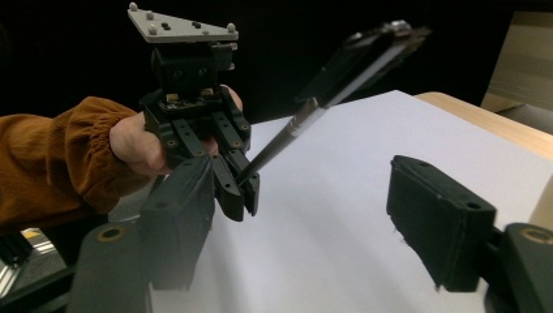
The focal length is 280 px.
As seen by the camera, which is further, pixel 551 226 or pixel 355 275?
pixel 355 275

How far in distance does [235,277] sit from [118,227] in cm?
22.8

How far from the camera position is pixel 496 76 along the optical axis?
1421 millimetres

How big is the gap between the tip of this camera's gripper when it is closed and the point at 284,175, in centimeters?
29.0

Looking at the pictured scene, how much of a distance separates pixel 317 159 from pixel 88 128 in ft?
0.95

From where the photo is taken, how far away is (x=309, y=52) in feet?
3.16

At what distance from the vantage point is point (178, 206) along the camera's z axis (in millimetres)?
72

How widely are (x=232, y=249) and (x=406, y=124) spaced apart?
35.7 cm

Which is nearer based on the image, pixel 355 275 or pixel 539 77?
pixel 355 275

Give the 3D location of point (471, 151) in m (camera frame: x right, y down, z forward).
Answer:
(0.273, -0.006, 0.391)

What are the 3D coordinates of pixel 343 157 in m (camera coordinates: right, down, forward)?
(0.102, 0.001, 0.423)

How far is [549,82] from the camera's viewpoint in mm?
1223

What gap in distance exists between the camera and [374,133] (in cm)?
46.6

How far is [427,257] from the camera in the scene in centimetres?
7.6

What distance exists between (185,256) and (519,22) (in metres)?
1.75

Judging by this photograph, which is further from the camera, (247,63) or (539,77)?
(539,77)

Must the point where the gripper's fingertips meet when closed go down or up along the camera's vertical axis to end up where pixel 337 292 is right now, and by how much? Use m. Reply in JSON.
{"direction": "down", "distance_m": 0.112}

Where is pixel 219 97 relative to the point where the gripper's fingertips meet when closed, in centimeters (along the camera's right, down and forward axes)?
(-5.5, -5.7, 12.3)

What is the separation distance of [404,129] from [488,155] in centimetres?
12.1

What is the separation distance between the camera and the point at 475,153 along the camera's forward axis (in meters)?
0.39

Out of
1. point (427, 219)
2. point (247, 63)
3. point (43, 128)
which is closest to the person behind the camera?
point (427, 219)

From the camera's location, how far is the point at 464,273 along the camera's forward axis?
67 mm

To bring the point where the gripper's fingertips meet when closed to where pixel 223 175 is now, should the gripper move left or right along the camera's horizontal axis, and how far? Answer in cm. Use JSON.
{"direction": "left", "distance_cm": 4.0}

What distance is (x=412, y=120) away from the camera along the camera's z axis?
1.601ft

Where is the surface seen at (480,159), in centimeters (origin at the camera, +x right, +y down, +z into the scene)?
(27.3, 0.5, 37.3)

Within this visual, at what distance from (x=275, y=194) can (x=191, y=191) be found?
0.29 meters

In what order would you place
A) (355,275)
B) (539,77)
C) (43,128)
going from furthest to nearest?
(539,77) → (43,128) → (355,275)
